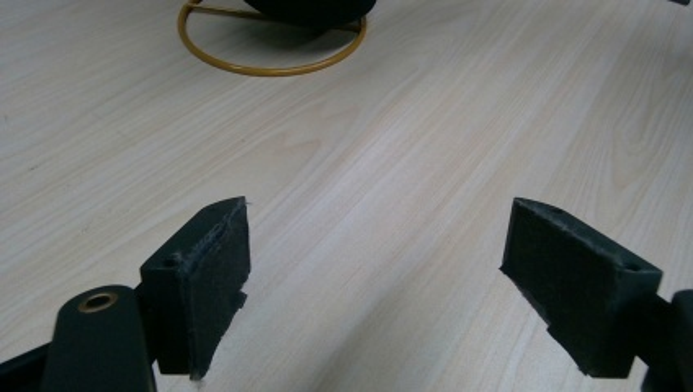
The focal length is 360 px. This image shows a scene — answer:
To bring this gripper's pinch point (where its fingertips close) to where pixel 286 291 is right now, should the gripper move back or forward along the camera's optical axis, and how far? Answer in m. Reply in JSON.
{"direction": "forward", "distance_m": 0.062}

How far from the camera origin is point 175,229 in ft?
0.63

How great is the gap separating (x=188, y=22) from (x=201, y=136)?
14.1 cm

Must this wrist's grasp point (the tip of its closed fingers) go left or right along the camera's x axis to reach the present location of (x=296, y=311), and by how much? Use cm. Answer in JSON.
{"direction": "left", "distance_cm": 3.4}

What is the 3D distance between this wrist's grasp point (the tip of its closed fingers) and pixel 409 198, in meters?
0.10

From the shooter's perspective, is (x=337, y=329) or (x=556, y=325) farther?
(x=337, y=329)

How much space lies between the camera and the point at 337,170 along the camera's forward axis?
22.1 cm

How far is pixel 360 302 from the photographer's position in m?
0.17

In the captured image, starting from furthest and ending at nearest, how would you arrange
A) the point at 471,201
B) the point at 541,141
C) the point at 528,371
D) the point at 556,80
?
the point at 556,80, the point at 541,141, the point at 471,201, the point at 528,371

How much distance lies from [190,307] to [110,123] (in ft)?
0.72

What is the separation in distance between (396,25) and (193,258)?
1.030 ft

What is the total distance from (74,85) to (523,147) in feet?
1.04

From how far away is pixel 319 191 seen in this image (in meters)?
0.21

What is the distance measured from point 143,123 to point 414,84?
0.641 ft

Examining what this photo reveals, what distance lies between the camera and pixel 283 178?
0.21 m

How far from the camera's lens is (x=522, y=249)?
0.291ft

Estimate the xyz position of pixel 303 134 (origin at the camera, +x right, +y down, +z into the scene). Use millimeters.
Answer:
(-29, -41, 236)

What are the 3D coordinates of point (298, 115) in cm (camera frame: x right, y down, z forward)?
(-3.4, -5.7, 24.7)

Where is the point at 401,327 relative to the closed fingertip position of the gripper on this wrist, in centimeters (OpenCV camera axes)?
(1.6, 5.5, 5.5)

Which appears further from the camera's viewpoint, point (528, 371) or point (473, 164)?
point (473, 164)

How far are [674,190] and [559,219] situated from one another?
0.22 m

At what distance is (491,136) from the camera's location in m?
0.25

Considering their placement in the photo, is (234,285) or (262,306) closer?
(234,285)

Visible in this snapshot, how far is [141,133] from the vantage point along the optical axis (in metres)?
0.23

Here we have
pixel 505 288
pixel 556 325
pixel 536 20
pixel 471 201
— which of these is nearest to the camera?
pixel 556 325

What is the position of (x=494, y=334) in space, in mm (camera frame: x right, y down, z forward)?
(71, 66, 169)

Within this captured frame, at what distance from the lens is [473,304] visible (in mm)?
177
